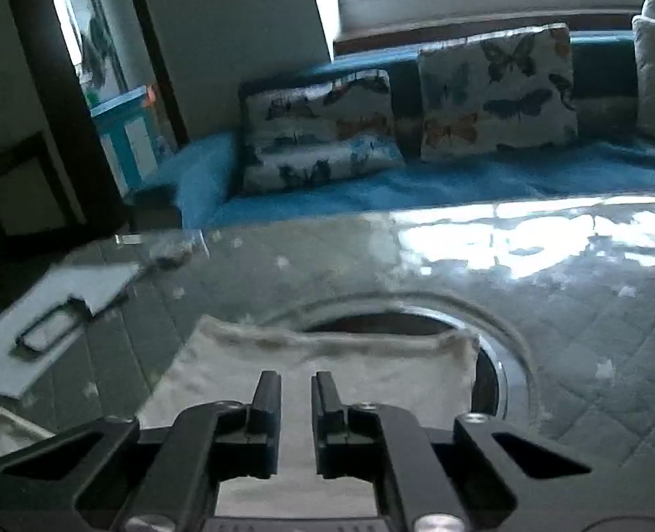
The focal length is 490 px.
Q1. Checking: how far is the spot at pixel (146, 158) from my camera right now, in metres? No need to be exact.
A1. 3.48 metres.

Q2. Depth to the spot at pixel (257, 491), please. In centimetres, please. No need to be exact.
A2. 33 centimetres.

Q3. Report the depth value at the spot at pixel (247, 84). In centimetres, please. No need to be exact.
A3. 202 centimetres.

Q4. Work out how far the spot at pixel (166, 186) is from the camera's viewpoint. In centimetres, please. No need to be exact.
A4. 150 centimetres.

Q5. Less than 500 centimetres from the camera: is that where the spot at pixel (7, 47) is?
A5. Yes.

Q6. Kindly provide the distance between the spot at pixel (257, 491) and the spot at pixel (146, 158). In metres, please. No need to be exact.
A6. 3.55 metres.

